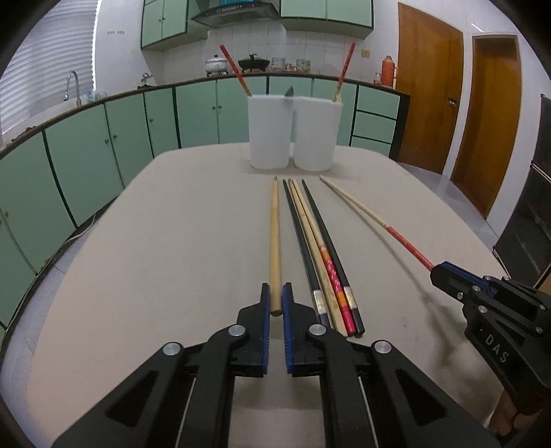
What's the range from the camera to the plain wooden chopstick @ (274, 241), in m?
0.181
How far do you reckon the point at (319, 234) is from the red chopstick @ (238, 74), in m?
0.255
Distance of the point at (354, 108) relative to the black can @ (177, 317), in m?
no black can in view
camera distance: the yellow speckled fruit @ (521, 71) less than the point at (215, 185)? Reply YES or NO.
not visible
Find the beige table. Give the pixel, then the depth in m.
(172, 241), 0.201 m
